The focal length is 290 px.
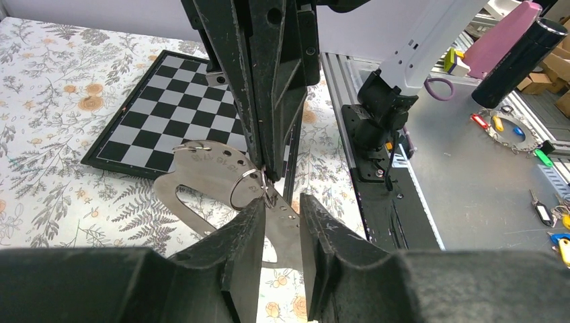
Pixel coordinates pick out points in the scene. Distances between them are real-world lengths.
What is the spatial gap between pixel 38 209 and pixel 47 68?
319mm

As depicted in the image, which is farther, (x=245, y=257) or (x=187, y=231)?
(x=187, y=231)

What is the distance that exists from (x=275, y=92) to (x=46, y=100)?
1.802 feet

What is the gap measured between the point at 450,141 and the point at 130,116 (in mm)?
653

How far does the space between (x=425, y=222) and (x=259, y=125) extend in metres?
0.443

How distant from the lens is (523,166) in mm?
644

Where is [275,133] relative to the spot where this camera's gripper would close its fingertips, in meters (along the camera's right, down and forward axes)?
(-0.004, -0.035, -0.001)

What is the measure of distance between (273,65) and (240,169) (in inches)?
2.20

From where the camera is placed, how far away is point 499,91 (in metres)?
0.729

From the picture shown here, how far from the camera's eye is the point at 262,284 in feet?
1.258

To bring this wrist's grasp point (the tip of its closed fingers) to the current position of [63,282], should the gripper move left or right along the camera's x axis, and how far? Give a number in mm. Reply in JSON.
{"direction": "left", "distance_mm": 22}

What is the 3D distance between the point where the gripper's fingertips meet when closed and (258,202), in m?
0.024

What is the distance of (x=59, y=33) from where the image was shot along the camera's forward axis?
0.615 metres

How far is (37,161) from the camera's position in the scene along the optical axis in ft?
1.405

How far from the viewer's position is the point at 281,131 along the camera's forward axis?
16.2 centimetres

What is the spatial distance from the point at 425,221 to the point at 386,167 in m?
0.118

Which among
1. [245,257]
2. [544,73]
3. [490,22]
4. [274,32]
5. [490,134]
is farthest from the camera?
[544,73]

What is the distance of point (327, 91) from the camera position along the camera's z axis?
2.199 feet

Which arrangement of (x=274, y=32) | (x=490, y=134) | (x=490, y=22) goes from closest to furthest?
(x=274, y=32)
(x=490, y=134)
(x=490, y=22)

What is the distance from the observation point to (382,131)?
1.739 ft

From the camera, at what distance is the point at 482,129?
70.0 cm

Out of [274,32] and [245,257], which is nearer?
[245,257]

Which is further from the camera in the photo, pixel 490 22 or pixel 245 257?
pixel 490 22

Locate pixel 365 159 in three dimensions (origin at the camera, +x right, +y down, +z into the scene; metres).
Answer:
(0.150, -0.009, 0.548)

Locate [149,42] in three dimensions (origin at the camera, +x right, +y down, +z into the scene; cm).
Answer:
(-31.4, -28.1, 65.8)

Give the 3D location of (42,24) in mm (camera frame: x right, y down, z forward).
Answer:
(-531, -304, 623)

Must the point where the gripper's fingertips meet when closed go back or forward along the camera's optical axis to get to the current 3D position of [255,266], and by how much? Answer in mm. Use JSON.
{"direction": "back", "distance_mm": 50}
